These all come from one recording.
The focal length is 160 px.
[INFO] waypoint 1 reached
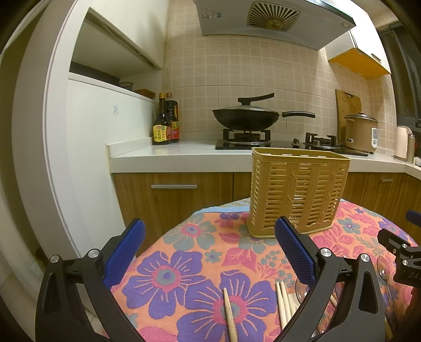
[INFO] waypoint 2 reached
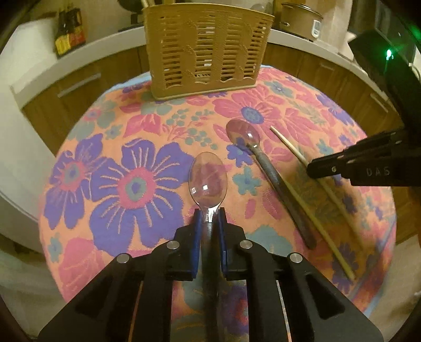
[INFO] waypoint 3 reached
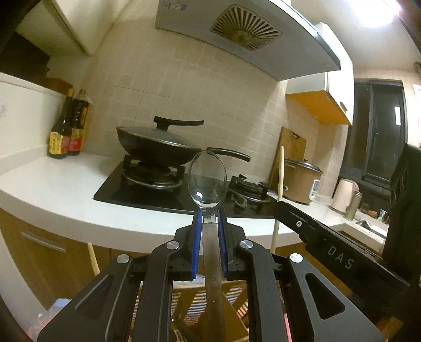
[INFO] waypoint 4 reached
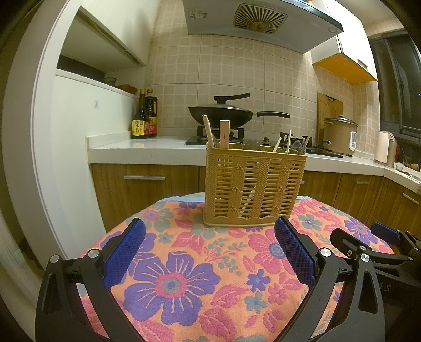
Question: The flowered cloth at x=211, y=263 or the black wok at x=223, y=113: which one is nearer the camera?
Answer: flowered cloth

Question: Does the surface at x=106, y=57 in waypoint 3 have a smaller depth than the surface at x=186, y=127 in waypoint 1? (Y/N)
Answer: Y

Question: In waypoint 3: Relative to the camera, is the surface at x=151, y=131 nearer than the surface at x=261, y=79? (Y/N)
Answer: Y

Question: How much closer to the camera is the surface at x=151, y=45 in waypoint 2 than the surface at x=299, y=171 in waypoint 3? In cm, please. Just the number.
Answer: 67.8

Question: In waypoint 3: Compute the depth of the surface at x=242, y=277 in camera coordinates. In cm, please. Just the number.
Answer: 6.6

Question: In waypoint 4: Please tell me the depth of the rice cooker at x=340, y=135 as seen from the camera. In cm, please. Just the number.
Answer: 75.2

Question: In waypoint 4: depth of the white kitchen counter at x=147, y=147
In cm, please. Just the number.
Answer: 45.6

